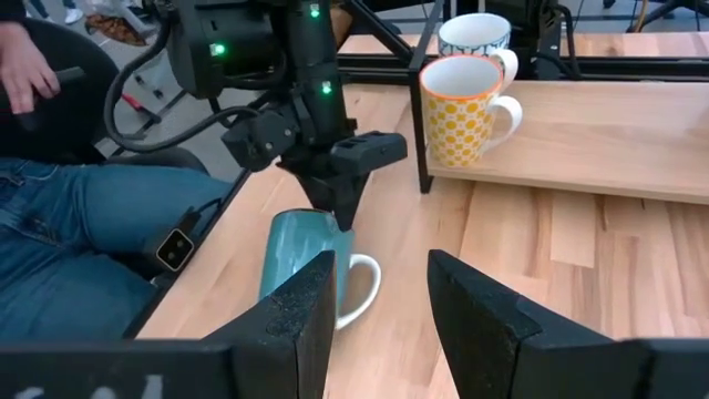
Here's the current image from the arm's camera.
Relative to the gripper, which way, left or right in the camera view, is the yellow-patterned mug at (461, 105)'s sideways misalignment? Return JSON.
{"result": "right"}
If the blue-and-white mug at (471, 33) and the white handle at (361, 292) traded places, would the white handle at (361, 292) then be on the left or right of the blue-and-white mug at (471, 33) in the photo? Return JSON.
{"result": "right"}
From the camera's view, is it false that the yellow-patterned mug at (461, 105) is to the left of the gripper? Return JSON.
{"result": "yes"}
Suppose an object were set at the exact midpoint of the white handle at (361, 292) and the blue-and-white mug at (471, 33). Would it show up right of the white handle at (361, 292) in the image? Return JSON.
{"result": "yes"}
